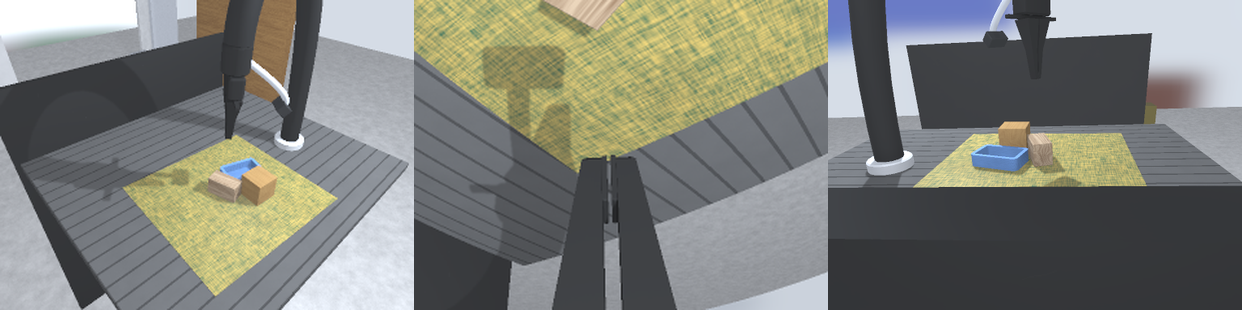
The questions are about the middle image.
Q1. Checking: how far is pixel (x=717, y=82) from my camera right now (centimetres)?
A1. Depth: 32.2 cm.

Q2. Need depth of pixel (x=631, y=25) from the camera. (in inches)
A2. It's about 10.7 in away.

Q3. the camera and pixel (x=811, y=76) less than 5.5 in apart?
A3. No.

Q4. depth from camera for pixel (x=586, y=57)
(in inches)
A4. It's 11.7 in away.

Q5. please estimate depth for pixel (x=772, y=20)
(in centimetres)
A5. Close to 27.2 cm.

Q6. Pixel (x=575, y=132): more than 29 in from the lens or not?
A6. No.

